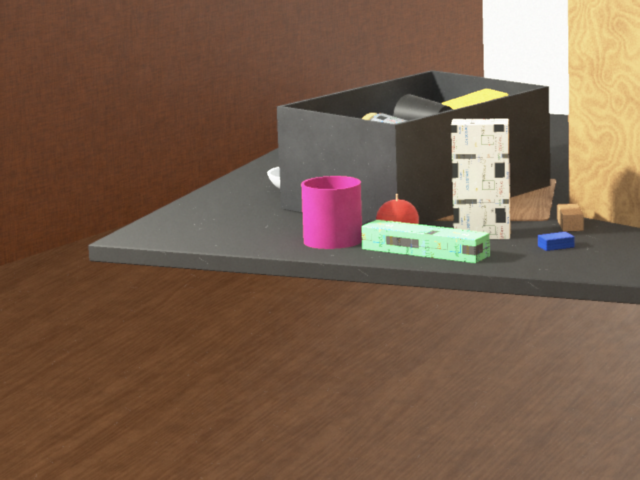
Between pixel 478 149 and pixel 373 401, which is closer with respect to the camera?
pixel 478 149

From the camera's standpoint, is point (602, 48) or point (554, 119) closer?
point (602, 48)

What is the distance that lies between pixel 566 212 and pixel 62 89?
3886 millimetres

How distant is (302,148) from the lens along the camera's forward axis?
389.1 cm

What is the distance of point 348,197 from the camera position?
12.092 ft

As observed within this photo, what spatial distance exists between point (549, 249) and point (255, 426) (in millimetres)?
2226

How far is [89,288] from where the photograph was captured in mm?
7021

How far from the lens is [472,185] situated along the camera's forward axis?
370.0 centimetres

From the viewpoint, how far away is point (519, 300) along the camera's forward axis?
673.6 cm

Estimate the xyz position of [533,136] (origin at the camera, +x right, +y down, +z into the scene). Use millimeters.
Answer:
(353, -171, 3988)

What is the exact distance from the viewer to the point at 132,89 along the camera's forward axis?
25.251 ft

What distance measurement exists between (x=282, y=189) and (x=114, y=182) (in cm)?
378.6

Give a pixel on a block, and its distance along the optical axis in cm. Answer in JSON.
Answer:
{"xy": [556, 241], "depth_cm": 363.9}

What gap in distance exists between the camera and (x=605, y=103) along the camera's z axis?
12.317 ft

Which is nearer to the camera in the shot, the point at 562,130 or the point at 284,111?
the point at 284,111

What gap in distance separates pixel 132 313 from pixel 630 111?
10.549ft

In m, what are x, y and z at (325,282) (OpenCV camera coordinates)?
(0.016, 0.123, 6.991)

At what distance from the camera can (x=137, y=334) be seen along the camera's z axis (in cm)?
654.7
